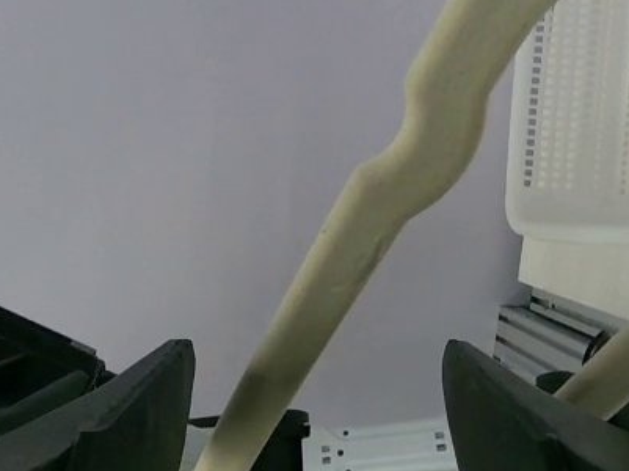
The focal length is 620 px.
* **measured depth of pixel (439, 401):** 83.6 centimeters.
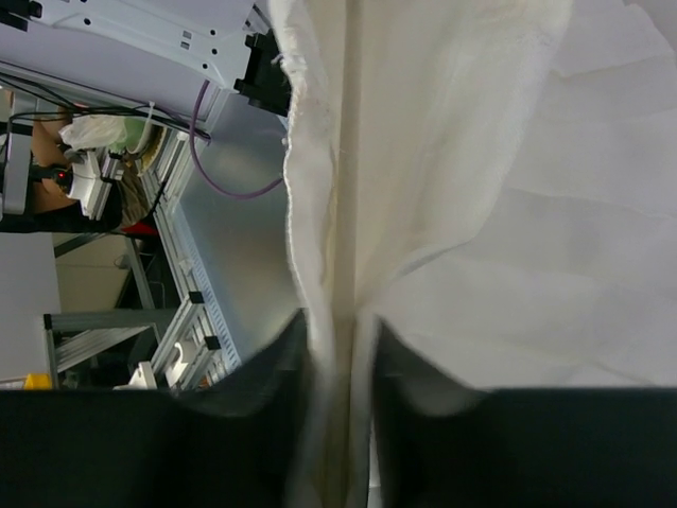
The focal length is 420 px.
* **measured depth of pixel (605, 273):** 30.9 centimeters.
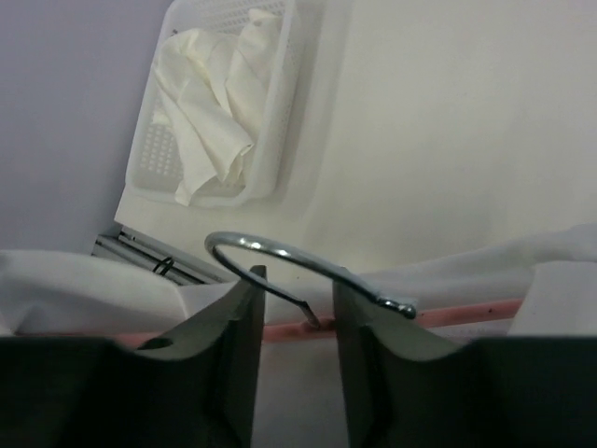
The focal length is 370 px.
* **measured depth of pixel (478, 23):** 46.7 centimeters.
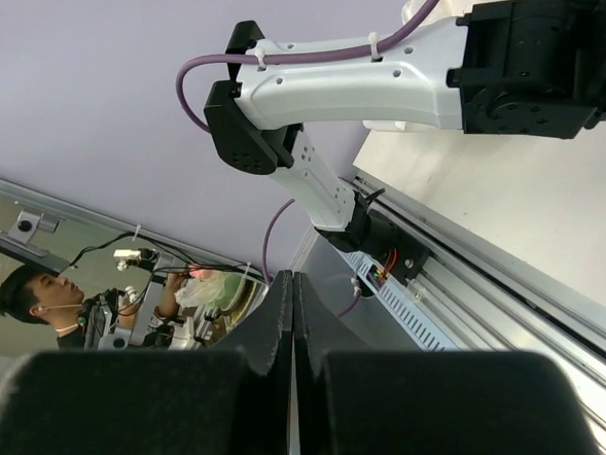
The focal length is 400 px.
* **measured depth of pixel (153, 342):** 144.5 centimeters.
